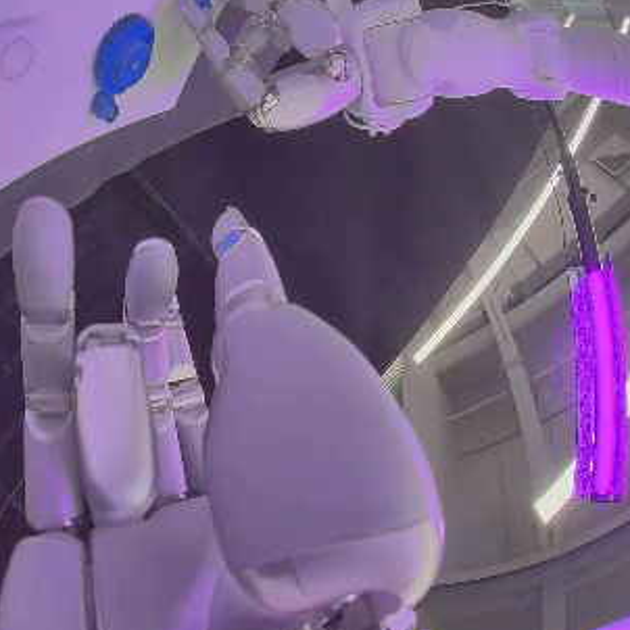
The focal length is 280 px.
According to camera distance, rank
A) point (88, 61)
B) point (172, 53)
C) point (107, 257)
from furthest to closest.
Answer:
point (107, 257)
point (172, 53)
point (88, 61)

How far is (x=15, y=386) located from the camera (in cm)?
39.2

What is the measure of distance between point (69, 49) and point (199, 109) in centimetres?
33.6

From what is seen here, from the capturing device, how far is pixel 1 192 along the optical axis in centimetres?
11.8

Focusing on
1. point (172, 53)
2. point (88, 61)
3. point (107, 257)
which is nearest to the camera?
point (88, 61)

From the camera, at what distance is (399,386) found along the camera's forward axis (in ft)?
6.71

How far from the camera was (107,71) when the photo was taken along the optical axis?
0.15m

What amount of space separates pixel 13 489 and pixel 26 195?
592 millimetres

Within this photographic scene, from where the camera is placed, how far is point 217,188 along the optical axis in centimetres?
89.2

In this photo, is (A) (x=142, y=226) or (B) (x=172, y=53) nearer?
(B) (x=172, y=53)

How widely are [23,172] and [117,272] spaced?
63.9 centimetres

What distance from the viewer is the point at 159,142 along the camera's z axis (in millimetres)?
360

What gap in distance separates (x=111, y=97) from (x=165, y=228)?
766 millimetres

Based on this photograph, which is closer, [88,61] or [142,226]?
[88,61]

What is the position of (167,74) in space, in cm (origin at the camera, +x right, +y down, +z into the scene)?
(-15.4, -22.9, 25.1)

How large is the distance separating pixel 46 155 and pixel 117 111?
0.233ft

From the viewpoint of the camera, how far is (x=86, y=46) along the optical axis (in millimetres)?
123

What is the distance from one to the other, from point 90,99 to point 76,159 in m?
0.06

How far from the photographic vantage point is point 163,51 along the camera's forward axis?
0.705 ft

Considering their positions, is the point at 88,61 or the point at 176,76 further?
the point at 176,76

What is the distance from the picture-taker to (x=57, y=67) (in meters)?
0.11

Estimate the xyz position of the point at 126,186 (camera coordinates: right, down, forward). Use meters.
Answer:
(-0.628, -0.370, 0.785)

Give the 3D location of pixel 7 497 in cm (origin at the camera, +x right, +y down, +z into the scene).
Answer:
(-63.8, 32.9, 30.7)
